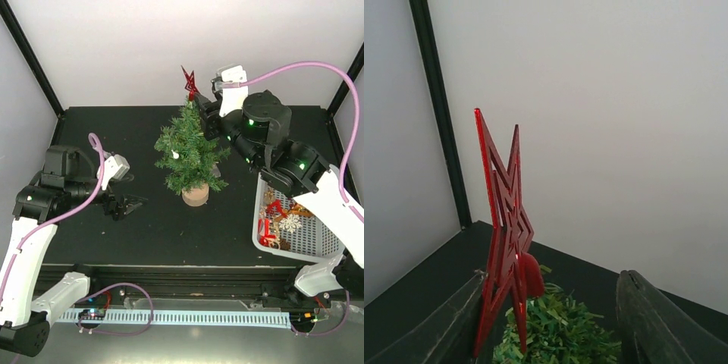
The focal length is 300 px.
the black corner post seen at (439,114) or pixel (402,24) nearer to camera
Pixel (402,24)
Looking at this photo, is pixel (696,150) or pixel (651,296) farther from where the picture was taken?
Pixel (696,150)
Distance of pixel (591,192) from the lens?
Approximately 68.2 cm
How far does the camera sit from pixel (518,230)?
Approximately 12.3 cm
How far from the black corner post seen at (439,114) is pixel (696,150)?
Approximately 62.7 cm
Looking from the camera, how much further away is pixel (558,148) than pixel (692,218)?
Approximately 8.9 cm
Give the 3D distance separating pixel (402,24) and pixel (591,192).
Approximately 57.4 cm
